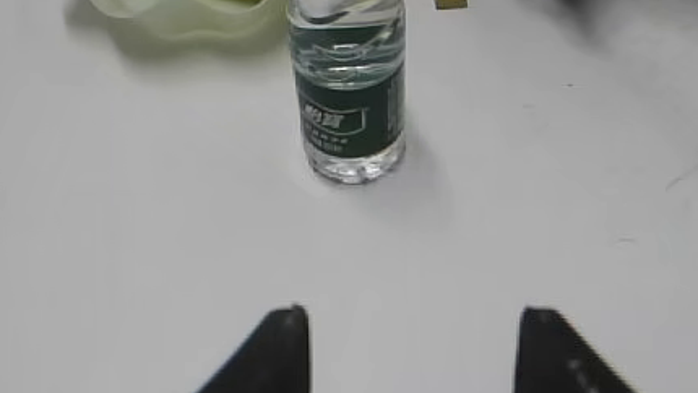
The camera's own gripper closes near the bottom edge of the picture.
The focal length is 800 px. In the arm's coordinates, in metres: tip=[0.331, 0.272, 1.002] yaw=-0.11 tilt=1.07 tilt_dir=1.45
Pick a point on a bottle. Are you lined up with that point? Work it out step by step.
Bottle: at (348, 51)
Where the gripper would land, going straight down: below the image
Error right in the image ≈ -0.022 m
Error up in the image ≈ 0.227 m
Image right, in the arm's axes = (cos(yaw), sin(yaw)) = (cos(-0.11), sin(-0.11)) = (0.994, -0.110)
Image up, in the arm's axes = (-sin(yaw), cos(yaw)) = (0.110, 0.994)
Move = error right × image right + error up × image up = -0.022 × (0.994, -0.110) + 0.227 × (0.110, 0.994) = (0.003, 0.228) m
Target = tip + move = (0.331, 0.272) + (0.003, 0.228) = (0.334, 0.500) m
Length of the move = √(0.003² + 0.228²) = 0.228 m
Lined up (within 0.02 m)? 0.228 ≥ 0.02, so no
